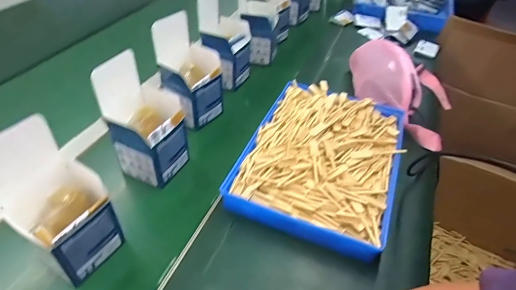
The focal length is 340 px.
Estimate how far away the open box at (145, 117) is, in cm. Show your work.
Opposite edges: (119, 53), (166, 184)
True size ≈ 21.2 cm
Size in the image = √((166 - 119)² + (184 - 53)²) = 139 px
Distance from the camera = focal length · true size / size in the image = 340 · 21.2 / 139 = 51.9 cm
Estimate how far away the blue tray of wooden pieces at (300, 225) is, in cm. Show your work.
Opposite edges: (219, 187), (386, 242)
True size ≈ 29.1 cm
Size in the image = √((386 - 219)² + (242 - 187)²) = 176 px
Distance from the camera = focal length · true size / size in the image = 340 · 29.1 / 176 = 56.2 cm
